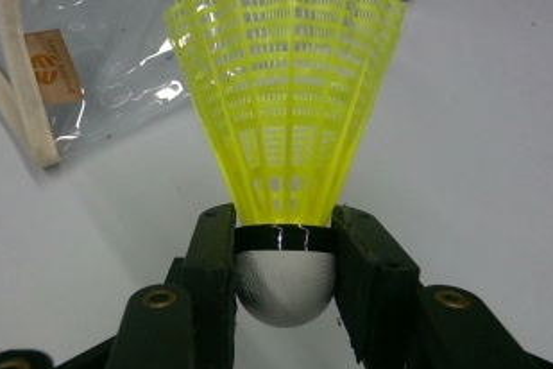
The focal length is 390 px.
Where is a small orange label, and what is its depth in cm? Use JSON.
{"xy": [56, 74], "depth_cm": 17.5}
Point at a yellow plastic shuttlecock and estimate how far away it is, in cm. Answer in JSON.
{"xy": [285, 58], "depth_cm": 7.2}
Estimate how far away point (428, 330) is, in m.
0.064
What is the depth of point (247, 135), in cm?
7.9
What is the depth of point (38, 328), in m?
0.149
